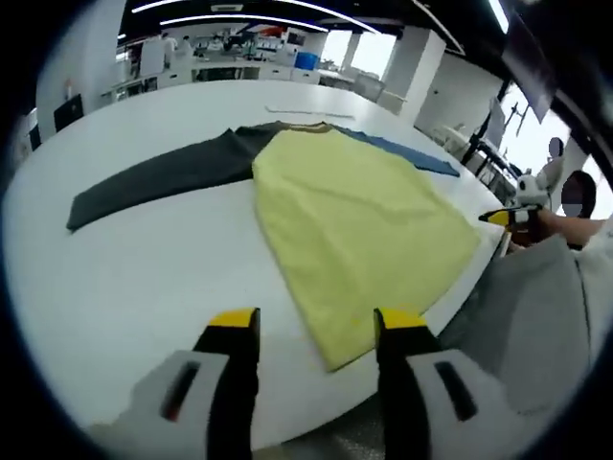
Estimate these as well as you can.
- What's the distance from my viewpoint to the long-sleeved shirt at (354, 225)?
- Estimated at 24.1 cm.
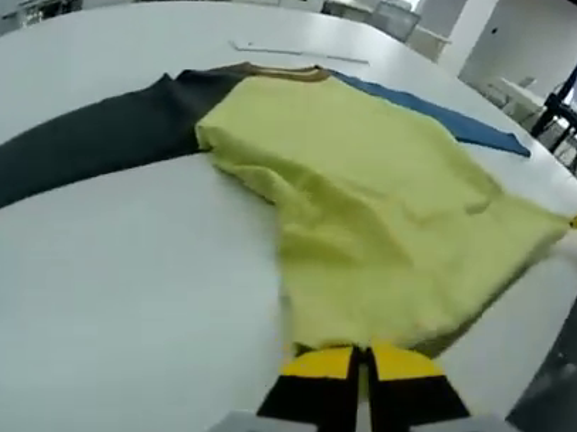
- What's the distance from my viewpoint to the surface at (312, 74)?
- Estimated at 40.4 cm.
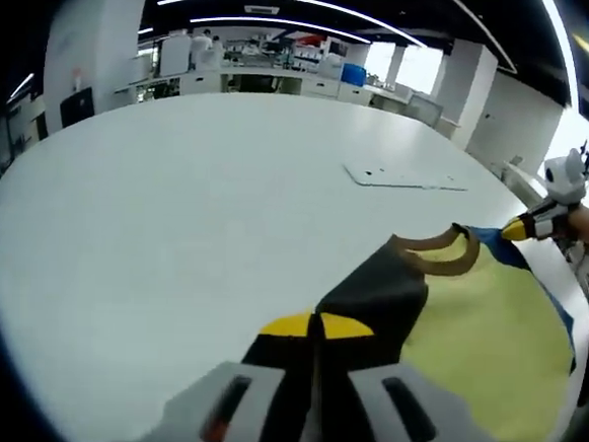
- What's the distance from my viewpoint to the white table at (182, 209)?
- Estimated at 19.2 cm.
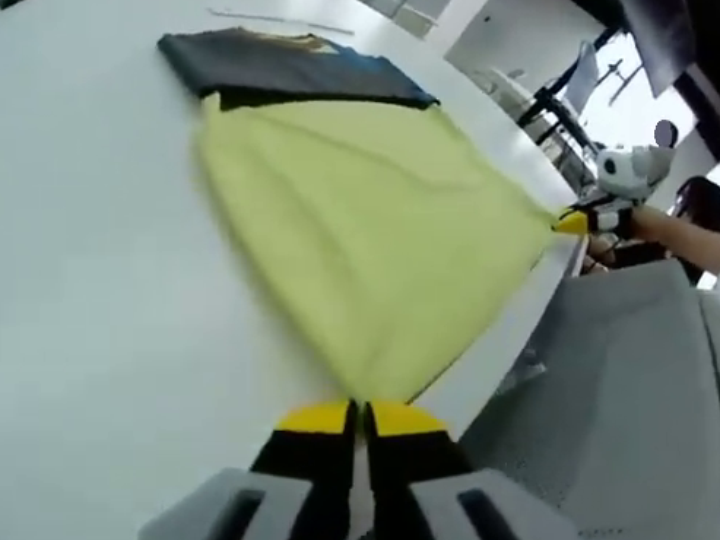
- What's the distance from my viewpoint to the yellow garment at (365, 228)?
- Estimated at 19.8 cm.
